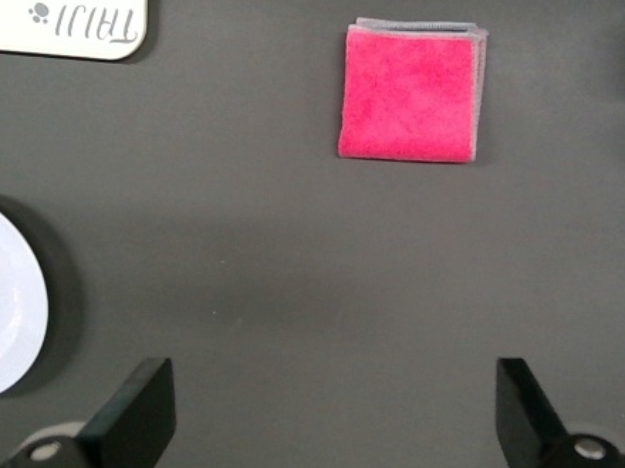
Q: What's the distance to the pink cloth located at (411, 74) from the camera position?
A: 47.6 centimeters
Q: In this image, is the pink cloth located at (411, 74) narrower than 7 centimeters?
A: no
